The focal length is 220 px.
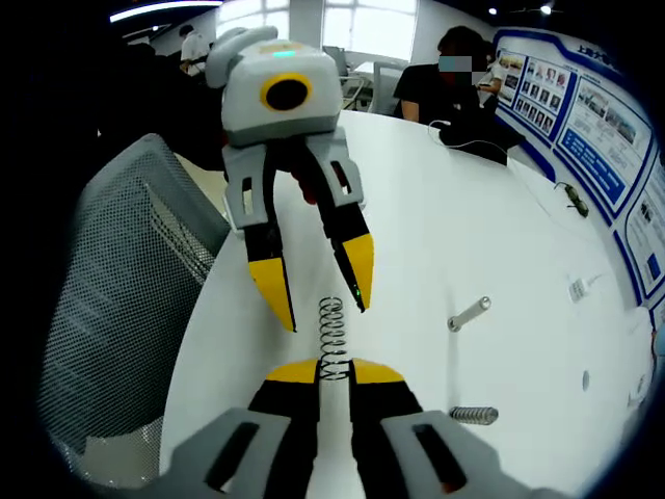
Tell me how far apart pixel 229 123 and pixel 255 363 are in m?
0.185

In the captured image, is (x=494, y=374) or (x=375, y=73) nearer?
(x=494, y=374)

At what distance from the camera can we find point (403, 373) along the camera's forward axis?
169mm

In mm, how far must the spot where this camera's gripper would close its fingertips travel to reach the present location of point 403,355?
83

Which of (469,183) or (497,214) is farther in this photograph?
(469,183)

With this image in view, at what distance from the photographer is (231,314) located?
7.52 inches

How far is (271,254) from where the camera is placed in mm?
126

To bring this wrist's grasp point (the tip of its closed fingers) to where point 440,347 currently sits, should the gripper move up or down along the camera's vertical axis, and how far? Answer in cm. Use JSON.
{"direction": "down", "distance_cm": 2.6}

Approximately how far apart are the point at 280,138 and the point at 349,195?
0.063 m

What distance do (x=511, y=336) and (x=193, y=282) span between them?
388mm

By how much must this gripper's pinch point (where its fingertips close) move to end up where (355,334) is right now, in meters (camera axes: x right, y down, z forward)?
(0.014, 0.008, 0.064)

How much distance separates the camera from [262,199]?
0.125 metres

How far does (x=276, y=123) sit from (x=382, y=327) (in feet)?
0.613

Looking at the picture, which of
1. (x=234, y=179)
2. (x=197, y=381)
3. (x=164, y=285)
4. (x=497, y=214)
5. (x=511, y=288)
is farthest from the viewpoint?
(x=497, y=214)

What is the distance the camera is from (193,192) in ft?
0.670

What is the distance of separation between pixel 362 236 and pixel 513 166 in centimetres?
68.3

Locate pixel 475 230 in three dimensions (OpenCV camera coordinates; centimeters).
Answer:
(20.9, -4.1, 28.0)

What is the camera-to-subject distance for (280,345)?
0.179 meters

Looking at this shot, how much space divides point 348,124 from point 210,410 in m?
0.583

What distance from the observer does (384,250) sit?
9.69 inches

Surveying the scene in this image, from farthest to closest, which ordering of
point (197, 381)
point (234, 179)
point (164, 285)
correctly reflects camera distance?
point (164, 285) → point (197, 381) → point (234, 179)

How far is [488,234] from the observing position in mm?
277

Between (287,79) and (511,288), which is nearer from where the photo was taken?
(287,79)

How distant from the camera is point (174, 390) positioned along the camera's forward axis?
13.7cm

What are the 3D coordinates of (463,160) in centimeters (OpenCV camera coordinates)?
(30.0, -22.7, 41.5)

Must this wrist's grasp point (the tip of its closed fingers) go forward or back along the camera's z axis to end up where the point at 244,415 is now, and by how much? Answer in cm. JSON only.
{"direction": "back", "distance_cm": 7.6}

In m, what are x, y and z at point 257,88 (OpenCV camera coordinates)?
(-0.040, -0.086, 0.082)
